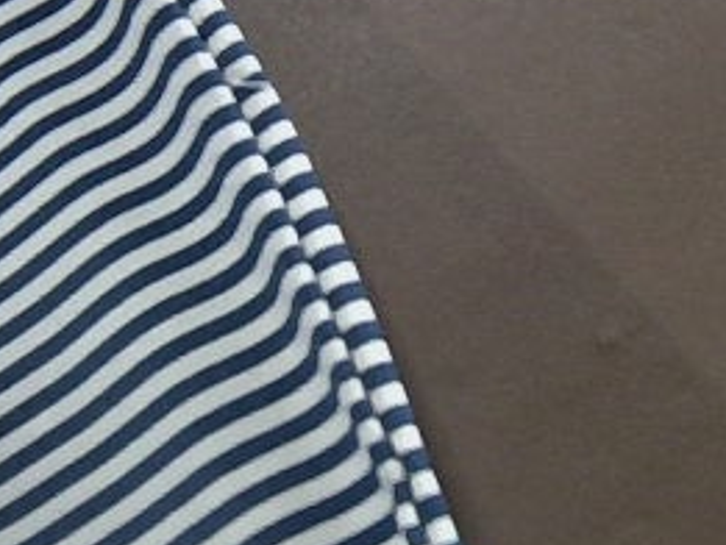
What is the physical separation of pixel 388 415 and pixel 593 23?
0.236 ft

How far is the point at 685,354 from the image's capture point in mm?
192

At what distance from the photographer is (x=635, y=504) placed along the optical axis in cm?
19.0

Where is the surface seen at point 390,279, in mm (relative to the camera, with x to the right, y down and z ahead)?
(4, 1, 204)

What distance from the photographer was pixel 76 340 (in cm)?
20.7

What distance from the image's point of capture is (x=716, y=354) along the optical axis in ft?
0.628

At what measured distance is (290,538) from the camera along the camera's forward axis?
0.189m

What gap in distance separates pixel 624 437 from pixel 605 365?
0.037 ft

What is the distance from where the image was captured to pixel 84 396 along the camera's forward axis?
204 millimetres

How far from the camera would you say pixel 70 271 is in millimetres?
210

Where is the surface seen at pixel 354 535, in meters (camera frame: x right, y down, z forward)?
(-0.001, 0.038, 0.186)

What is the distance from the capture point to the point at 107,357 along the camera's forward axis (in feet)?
0.672

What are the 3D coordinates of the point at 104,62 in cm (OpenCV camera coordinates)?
(-4.2, -3.4, 21.4)

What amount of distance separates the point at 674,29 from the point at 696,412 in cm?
6.1

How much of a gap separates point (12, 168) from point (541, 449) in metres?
0.097

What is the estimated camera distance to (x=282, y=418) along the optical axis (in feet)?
0.635

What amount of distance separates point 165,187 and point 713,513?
0.098m
